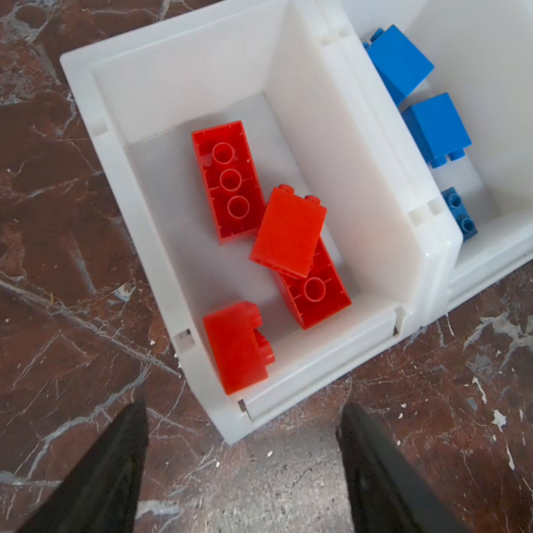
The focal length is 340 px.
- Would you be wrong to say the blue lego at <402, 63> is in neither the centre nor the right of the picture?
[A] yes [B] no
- [A]
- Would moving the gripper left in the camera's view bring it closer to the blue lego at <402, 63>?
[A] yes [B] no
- [B]
